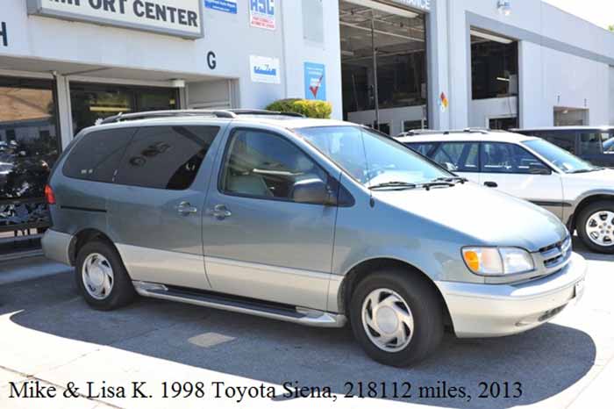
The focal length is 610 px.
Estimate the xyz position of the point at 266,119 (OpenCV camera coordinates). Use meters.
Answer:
(-0.37, -0.77, 5.50)

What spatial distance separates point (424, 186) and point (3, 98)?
7.97 meters

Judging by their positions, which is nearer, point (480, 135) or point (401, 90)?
point (480, 135)

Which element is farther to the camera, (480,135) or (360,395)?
(480,135)

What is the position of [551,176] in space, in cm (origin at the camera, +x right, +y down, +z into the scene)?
(359, -41, 894)

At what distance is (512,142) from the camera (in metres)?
9.26

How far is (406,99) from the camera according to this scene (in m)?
29.1

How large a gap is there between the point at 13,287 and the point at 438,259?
5723 millimetres

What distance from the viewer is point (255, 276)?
5.11 meters

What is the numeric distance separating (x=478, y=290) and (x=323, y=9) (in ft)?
37.0

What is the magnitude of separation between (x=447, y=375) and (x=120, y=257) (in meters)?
3.42

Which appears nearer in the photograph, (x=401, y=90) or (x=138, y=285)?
(x=138, y=285)

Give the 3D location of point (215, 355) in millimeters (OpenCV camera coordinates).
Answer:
(-747, 1226, 4957)

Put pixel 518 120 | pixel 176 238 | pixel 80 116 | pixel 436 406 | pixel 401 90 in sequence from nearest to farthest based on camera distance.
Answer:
pixel 436 406 < pixel 176 238 < pixel 80 116 < pixel 518 120 < pixel 401 90

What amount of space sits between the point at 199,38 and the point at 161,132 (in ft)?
17.7

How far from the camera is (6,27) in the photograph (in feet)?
27.2

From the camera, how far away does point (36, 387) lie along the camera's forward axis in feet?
14.5

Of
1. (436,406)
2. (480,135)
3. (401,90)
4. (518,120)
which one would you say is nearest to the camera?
(436,406)

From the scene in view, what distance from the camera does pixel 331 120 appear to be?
5863 millimetres

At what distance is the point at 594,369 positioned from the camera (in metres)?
4.42

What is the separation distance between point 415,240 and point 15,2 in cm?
698

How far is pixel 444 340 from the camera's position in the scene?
508 cm

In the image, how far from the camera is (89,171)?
21.1ft
